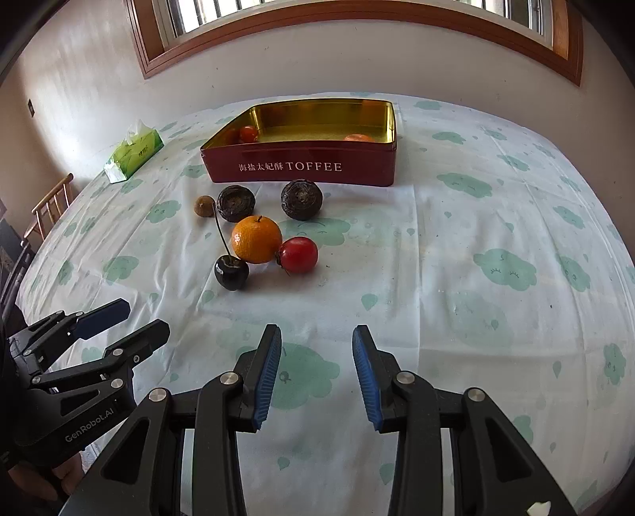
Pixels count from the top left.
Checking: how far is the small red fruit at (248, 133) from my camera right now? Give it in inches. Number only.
12.9
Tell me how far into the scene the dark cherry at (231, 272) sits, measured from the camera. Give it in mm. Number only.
172
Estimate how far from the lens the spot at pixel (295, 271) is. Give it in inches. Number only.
7.0
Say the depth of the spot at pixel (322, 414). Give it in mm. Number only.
127
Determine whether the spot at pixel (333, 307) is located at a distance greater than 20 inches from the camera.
No
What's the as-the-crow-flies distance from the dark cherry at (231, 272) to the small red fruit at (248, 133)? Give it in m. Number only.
0.268
